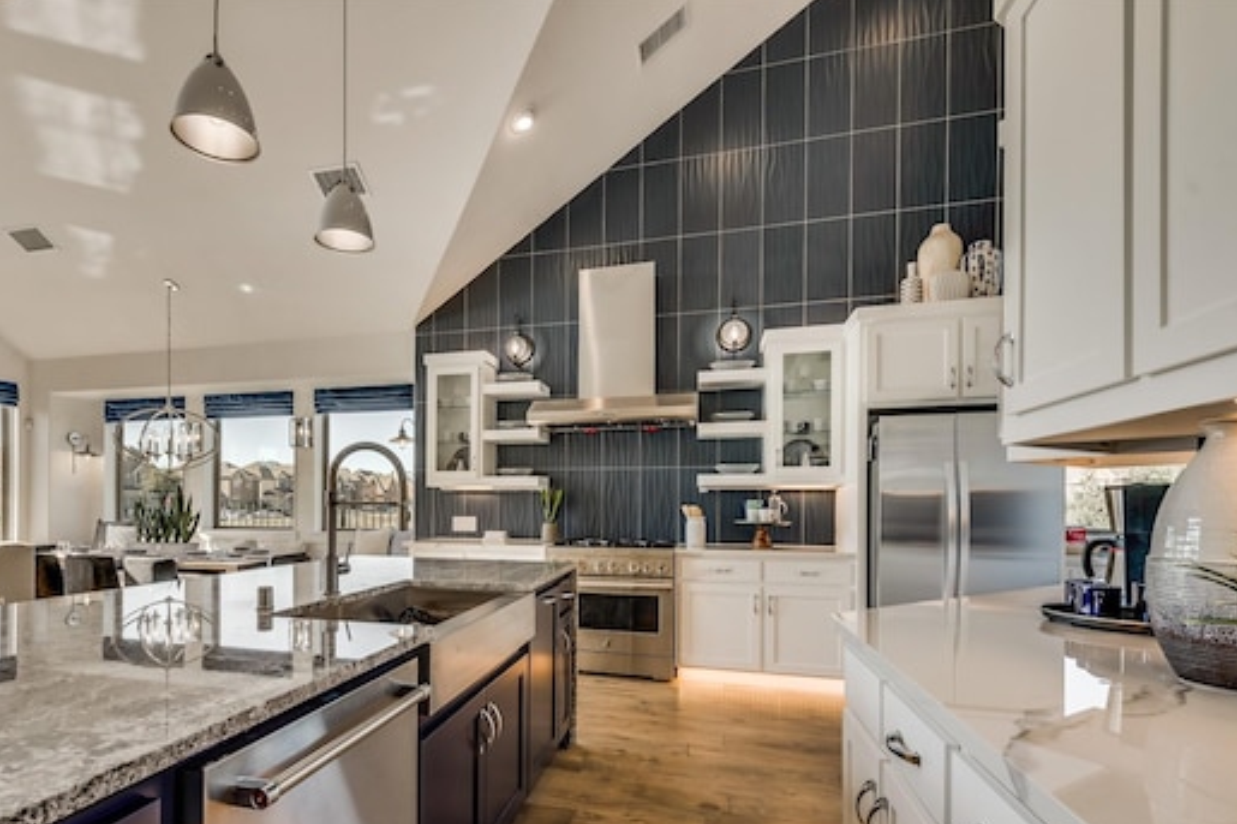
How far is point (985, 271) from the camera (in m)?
3.623
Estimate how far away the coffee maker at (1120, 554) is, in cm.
155.9
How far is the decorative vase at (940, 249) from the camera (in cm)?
369.7
